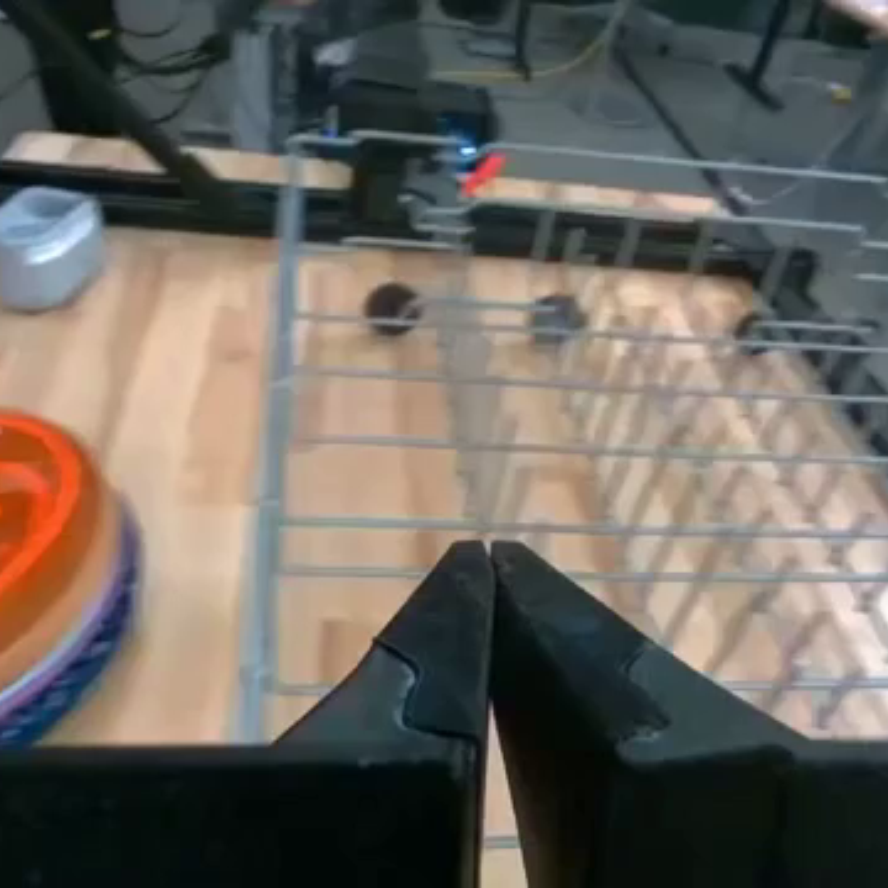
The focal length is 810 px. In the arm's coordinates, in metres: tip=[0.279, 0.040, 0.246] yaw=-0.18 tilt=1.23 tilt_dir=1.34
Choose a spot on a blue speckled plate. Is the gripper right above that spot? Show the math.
Blue speckled plate: at (18, 704)
Where the gripper would land: below the image
Gap right in the image ~ -0.150 m
Gap up in the image ~ 0.105 m
Image right, in the arm's axes = (cos(yaw), sin(yaw)) = (cos(-0.18), sin(-0.18)) = (0.984, -0.179)
Image up, in the arm's axes = (-sin(yaw), cos(yaw)) = (0.179, 0.984)
Move = gap right * image right + gap up * image up = -0.150 * (0.984, -0.179) + 0.105 * (0.179, 0.984) = (-0.129, 0.130) m
Target = tip + move = (0.279, 0.040) + (-0.129, 0.130) = (0.150, 0.170) m
Distance to move = sqrt((-0.129)**2 + 0.130**2) = 0.183 m
Lined up (within 0.02 m)? 0.183 >= 0.02, so no
